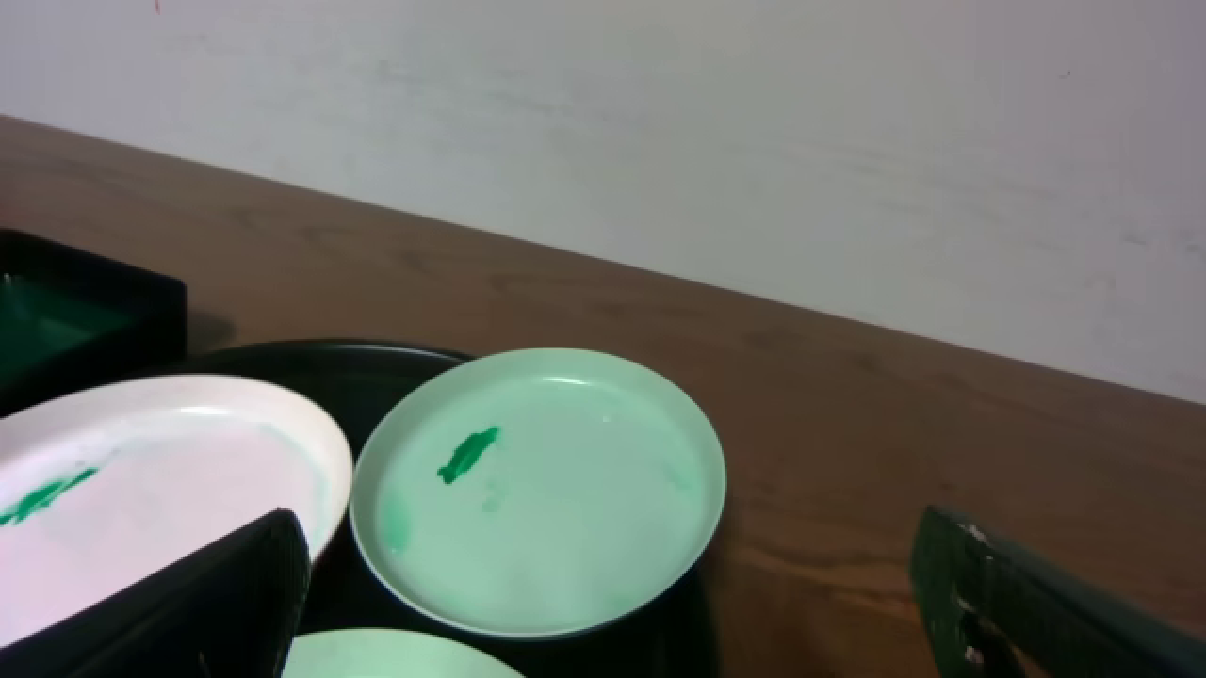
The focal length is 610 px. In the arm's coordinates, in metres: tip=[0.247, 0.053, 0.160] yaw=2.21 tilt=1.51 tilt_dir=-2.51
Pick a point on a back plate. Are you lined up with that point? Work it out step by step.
Back plate: at (539, 490)
Where the gripper would land, going straight down: below the picture
Offset right in the picture ≈ -0.016 m
Offset up in the picture ≈ 0.180 m
Picture right, in the arm's axes = (cos(yaw), sin(yaw)) = (cos(2.21), sin(2.21)) = (-0.597, 0.803)
Picture up, in the arm's axes = (-sin(yaw), cos(yaw)) = (-0.803, -0.597)
Move = offset right × picture right + offset up × picture up = -0.016 × (-0.597, 0.803) + 0.180 × (-0.803, -0.597) = (-0.135, -0.120) m
Goal = tip + move = (0.247, 0.053) + (-0.135, -0.120) = (0.112, -0.067) m
Length of the move = √((-0.135)² + (-0.120)²) = 0.181 m
Lined up (within 0.02 m)? 0.181 ≥ 0.02, so no
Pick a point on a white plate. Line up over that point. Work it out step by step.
White plate: at (151, 483)
Where the gripper would land, going straight down: below the picture
Offset right in the picture ≈ -0.207 m
Offset up in the picture ≈ 0.162 m
Picture right, in the arm's axes = (cos(yaw), sin(yaw)) = (cos(2.21), sin(2.21)) = (-0.597, 0.803)
Picture up, in the arm's axes = (-sin(yaw), cos(yaw)) = (-0.803, -0.597)
Move = offset right × picture right + offset up × picture up = -0.207 × (-0.597, 0.803) + 0.162 × (-0.803, -0.597) = (-0.007, -0.263) m
Goal = tip + move = (0.247, 0.053) + (-0.007, -0.263) = (0.240, -0.210) m
Length of the move = √((-0.007)² + (-0.263)²) = 0.263 m
Lined up already (within 0.02 m)? 0.263 ≥ 0.02, so no
